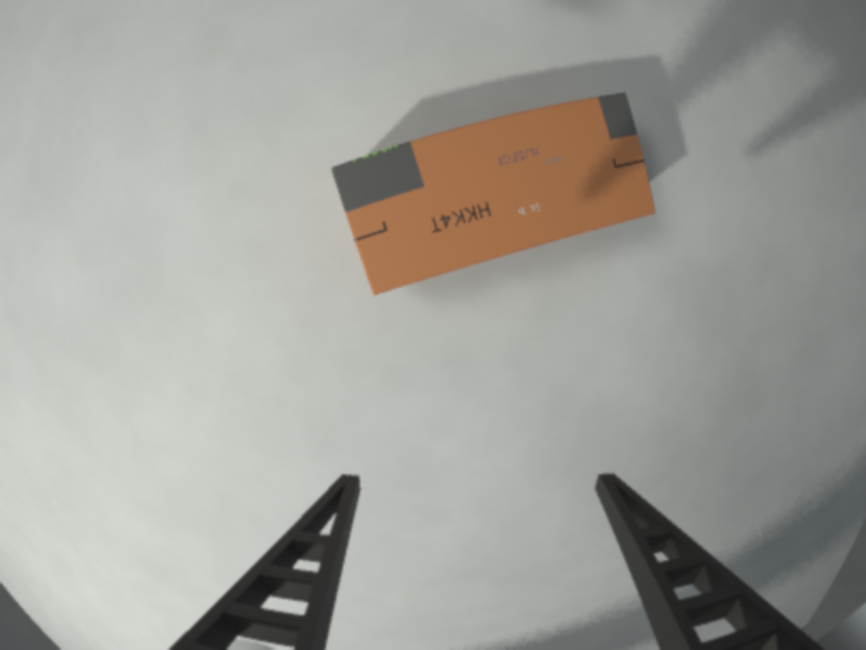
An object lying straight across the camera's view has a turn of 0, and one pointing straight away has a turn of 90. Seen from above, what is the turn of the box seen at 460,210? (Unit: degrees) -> about 17°
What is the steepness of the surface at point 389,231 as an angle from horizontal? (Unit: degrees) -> about 0°
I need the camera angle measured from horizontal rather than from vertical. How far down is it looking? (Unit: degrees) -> about 73°
